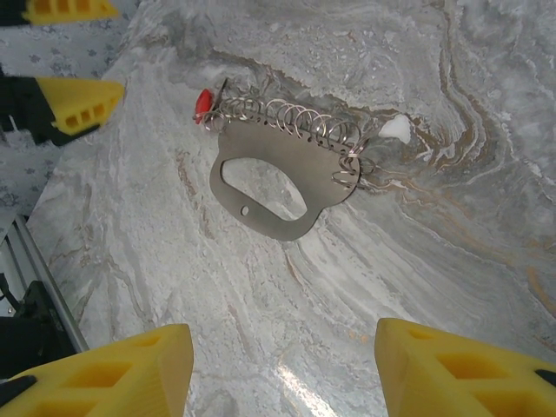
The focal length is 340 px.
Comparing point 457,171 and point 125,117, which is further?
point 125,117

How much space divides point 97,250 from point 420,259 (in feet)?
1.153

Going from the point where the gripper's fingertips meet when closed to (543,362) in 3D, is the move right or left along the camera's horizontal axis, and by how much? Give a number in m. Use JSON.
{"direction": "right", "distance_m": 0.051}

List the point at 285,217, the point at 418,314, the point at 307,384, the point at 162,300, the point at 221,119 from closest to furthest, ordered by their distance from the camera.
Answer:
the point at 418,314
the point at 307,384
the point at 285,217
the point at 162,300
the point at 221,119

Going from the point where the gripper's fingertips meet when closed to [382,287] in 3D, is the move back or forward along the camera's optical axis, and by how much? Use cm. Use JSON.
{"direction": "forward", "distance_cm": 9.5}

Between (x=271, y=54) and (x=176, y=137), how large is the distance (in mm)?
131

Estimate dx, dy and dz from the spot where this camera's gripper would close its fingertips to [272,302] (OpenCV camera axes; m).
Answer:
(-0.006, 0.027, 0.134)

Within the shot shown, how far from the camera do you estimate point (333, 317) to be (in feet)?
0.654

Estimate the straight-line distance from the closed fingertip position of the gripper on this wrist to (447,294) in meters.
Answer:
0.112

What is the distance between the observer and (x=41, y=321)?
0.385 metres

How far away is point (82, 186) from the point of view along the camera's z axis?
1.521 feet

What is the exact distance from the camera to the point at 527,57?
7.08 inches

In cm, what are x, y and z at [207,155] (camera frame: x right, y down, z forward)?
(-6.8, -5.0, 31.9)

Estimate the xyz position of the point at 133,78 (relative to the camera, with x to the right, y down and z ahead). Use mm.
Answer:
(-205, -183, 473)

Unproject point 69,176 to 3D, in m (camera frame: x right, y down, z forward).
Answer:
(-0.312, -0.048, 0.501)

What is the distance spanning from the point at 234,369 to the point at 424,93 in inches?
8.57

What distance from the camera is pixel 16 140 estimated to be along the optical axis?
21.89 inches

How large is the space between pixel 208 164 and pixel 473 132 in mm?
214

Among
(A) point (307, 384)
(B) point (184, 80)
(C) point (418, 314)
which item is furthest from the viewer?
(B) point (184, 80)

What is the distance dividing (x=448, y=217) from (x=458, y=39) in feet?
0.374

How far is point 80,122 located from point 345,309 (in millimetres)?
232

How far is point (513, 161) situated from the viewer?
0.554ft

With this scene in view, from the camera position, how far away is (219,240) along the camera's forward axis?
0.903ft

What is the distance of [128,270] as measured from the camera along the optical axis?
338mm

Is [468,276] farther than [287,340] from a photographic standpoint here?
No

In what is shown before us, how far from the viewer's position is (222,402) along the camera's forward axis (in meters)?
0.226

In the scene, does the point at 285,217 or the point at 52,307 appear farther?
the point at 52,307
